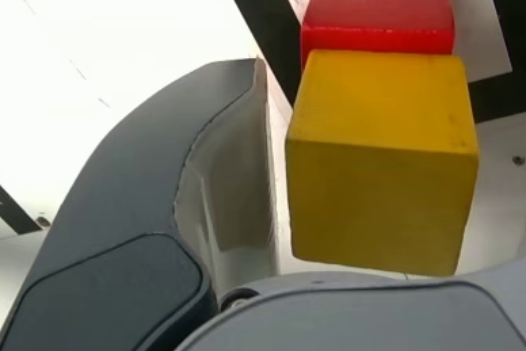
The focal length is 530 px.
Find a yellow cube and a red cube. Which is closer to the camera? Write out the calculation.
Yellow cube: pixel (382, 160), depth ≈ 11.0 cm
Red cube: pixel (380, 11), depth ≈ 14.7 cm
Depths: 11.0 < 14.7
Closer: yellow cube
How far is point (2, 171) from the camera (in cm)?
27.1
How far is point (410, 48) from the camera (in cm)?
13.9
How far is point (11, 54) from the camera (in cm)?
22.4
